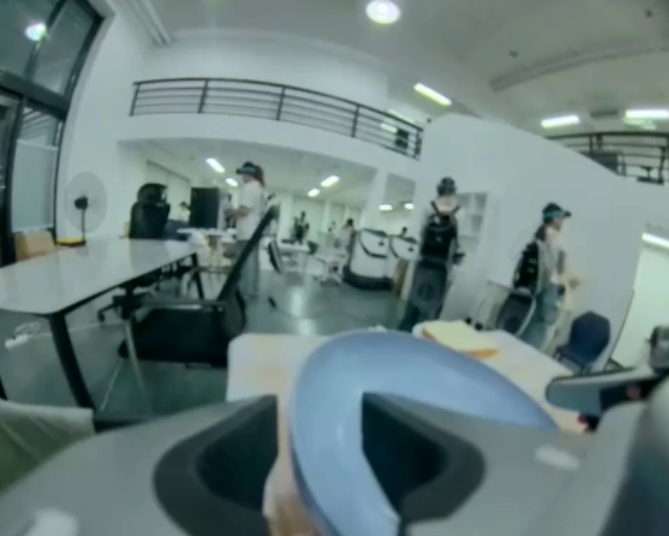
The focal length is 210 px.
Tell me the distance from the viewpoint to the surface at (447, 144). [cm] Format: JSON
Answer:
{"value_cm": 354.8}
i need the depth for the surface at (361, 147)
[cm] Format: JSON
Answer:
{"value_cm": 395.7}
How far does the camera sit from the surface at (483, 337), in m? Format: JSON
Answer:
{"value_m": 0.359}
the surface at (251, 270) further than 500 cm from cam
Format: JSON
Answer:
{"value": false}
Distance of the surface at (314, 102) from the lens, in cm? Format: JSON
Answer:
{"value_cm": 367.1}
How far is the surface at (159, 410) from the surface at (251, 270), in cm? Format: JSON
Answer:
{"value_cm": 176.2}
